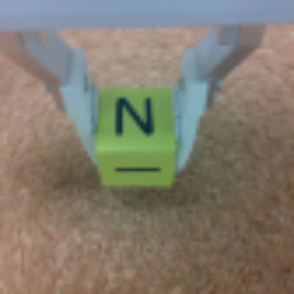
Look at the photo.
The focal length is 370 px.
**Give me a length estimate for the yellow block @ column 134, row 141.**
around 4.7 cm

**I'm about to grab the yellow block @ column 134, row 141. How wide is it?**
around 3.3 cm

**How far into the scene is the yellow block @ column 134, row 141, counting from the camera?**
around 16.4 cm

